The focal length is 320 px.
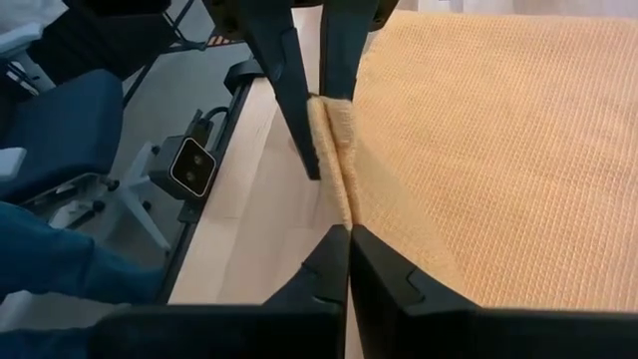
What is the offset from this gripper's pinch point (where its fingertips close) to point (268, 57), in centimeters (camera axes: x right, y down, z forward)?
(-2.8, -6.1, 0.2)

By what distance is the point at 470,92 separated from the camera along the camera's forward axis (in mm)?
277

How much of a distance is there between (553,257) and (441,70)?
0.184 meters

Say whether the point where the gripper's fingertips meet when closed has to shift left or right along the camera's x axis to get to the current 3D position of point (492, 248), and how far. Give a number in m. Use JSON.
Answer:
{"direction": "right", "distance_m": 0.103}

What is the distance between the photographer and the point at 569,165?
0.222 m

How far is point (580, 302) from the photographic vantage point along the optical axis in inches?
7.19

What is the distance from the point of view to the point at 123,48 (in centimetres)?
193.5

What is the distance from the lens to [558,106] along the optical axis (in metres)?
0.246

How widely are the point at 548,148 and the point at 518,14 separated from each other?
15.5 cm

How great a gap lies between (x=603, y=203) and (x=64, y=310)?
5.042ft

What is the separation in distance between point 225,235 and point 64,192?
1242 mm

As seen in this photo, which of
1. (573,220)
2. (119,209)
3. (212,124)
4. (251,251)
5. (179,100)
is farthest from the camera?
(179,100)

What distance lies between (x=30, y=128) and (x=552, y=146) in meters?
1.446

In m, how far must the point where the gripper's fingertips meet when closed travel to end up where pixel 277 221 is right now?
0.168

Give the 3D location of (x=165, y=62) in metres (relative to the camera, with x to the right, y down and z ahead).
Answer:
(-0.988, -0.763, 2.063)

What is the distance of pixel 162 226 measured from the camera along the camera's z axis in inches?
53.63

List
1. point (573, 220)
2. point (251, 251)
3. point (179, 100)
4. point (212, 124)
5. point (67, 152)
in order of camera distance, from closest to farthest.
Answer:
point (573, 220) < point (251, 251) < point (212, 124) < point (67, 152) < point (179, 100)

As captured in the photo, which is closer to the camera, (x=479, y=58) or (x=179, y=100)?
(x=479, y=58)

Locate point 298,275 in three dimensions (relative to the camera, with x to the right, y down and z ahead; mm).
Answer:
(-4, 20, 69)

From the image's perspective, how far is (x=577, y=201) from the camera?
20.9 centimetres

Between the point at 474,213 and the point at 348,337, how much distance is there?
12.0 cm

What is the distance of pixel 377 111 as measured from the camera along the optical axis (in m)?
0.297

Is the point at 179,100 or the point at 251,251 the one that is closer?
the point at 251,251

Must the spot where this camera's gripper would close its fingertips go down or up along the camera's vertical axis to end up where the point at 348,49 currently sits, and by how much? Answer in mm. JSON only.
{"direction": "up", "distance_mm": 65}

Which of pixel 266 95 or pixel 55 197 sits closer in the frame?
pixel 266 95

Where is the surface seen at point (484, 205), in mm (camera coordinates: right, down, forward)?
(116, 17, 226)

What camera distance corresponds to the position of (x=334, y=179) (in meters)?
0.112
